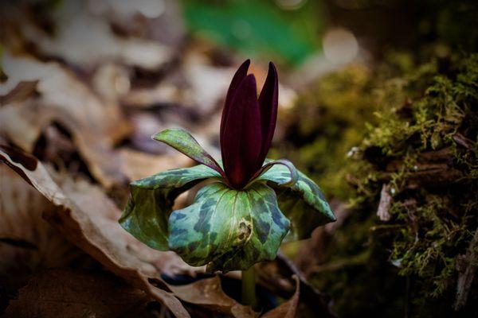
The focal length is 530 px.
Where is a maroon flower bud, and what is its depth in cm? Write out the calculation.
Position in the image: (247, 125)
Endpoints: (237, 188), (248, 60)
Apparent size = √((248 - 237)² + (188 - 60)²) = 128 px
Real size ≈ 5.1 cm
Depth = focal length × real size / apparent size = 530 × 5.1 / 128 = 21.1 cm
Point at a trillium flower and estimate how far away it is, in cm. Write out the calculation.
Position in the image: (233, 191)
Endpoints: (158, 249), (277, 102)
Apparent size = √((277 - 158)² + (249 - 102)²) = 189 px
Real size ≈ 7.3 cm
Depth = focal length × real size / apparent size = 530 × 7.3 / 189 = 20.5 cm
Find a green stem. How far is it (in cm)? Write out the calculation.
Position in the image: (249, 287)
Endpoints: (249, 267), (252, 308)
Apparent size = √((252 - 249)² + (308 - 267)²) = 41 px
Real size ≈ 1.7 cm
Depth = focal length × real size / apparent size = 530 × 1.7 / 41 = 22.0 cm
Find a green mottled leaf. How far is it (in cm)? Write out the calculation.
Position in the image: (228, 226)
Endpoints: (169, 238), (285, 219)
Apparent size = √((285 - 169)² + (238 - 219)²) = 118 px
Real size ≈ 4.2 cm
Depth = focal length × real size / apparent size = 530 × 4.2 / 118 = 18.9 cm
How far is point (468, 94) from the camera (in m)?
0.238
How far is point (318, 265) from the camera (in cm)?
27.8
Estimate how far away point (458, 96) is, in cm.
24.0
